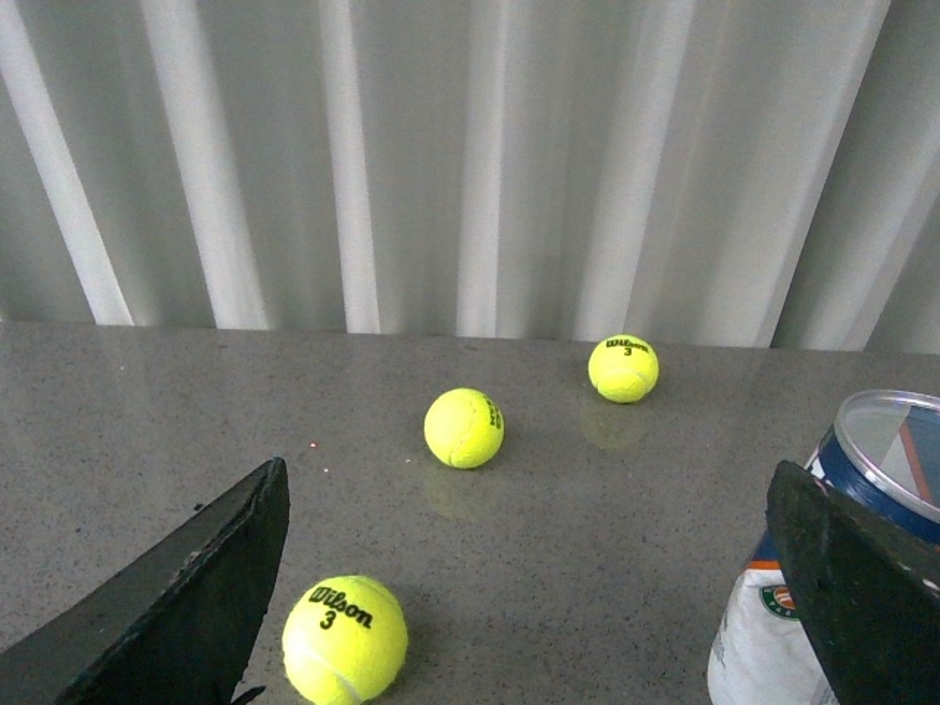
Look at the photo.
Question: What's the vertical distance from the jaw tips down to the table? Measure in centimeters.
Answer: 27.5

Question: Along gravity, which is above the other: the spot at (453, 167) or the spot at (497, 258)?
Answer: spot at (453, 167)

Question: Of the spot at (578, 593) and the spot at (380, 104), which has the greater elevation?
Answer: spot at (380, 104)

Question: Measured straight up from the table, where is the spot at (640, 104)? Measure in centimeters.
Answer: 27.3

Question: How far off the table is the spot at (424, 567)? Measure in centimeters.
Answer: 0.0

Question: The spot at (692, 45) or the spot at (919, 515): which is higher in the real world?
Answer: spot at (692, 45)

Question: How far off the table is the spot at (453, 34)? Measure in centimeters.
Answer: 32.3

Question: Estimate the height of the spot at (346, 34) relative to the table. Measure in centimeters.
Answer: 31.8

